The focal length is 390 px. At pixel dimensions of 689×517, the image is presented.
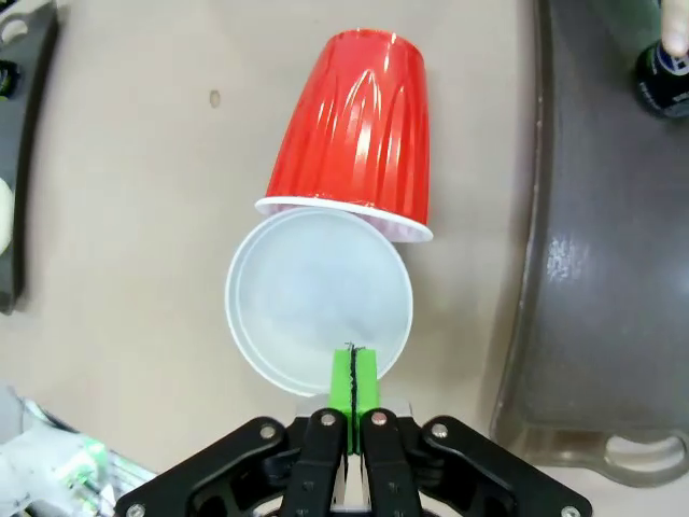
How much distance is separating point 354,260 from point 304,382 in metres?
0.084

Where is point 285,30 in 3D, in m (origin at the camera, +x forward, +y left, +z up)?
(0.253, 0.045, 0.177)

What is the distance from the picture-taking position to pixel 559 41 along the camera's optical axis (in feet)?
0.681

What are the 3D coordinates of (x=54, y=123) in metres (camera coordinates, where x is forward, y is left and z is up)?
(0.318, 0.315, 0.155)

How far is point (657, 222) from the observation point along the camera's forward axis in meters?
0.204

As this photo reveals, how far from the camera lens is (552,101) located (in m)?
0.214

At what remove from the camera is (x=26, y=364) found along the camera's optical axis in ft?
1.218

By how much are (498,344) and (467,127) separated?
14.3 cm

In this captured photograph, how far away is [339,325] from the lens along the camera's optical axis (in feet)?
0.859

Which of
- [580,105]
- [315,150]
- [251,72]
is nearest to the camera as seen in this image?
[315,150]

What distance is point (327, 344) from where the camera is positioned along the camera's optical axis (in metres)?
0.265

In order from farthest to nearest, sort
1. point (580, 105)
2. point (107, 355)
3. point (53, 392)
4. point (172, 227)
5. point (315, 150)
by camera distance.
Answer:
1. point (53, 392)
2. point (107, 355)
3. point (172, 227)
4. point (580, 105)
5. point (315, 150)

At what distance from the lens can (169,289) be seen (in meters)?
0.296

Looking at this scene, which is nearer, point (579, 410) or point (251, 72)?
point (579, 410)

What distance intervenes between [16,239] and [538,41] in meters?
0.528

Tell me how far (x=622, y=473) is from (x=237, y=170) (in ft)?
1.182

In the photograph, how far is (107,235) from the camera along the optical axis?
1.011 feet

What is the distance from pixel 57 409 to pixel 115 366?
0.517 feet

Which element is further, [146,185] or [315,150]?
[146,185]

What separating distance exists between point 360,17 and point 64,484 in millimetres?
775

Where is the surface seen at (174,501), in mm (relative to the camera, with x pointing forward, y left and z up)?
(70, 38, -52)

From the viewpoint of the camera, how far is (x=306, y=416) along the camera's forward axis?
0.368 ft
